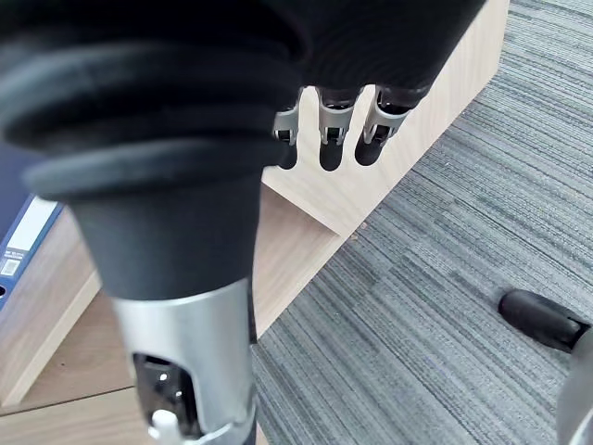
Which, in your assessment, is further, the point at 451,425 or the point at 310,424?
the point at 310,424

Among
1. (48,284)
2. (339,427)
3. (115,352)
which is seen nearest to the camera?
(48,284)

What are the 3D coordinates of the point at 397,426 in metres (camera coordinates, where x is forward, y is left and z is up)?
(0.508, -0.202, -0.356)

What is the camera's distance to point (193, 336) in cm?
5.8

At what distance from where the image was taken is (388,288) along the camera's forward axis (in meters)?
0.572

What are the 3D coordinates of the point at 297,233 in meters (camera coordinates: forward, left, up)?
(0.638, -0.022, 0.000)

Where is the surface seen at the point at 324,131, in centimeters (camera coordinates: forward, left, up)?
(16.2, -2.1, 5.9)

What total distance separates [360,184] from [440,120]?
0.718 ft

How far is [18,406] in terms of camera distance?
312 millimetres

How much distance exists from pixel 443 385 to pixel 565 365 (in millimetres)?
184

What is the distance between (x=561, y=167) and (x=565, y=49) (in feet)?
0.803

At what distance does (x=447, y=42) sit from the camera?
7.1 centimetres

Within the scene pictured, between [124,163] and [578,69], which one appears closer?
[124,163]

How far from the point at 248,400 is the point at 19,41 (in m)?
0.083

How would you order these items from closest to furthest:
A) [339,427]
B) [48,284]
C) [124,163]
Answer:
[124,163] → [48,284] → [339,427]

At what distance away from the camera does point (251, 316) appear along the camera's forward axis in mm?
75

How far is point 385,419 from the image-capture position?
1.706 feet

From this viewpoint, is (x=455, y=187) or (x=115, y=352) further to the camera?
(x=455, y=187)

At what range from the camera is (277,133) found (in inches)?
5.60

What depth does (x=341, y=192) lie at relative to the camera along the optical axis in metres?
0.459

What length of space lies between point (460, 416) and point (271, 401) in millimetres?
374

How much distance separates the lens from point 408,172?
60.9 cm

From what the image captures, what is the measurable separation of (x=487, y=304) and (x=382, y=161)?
0.313m
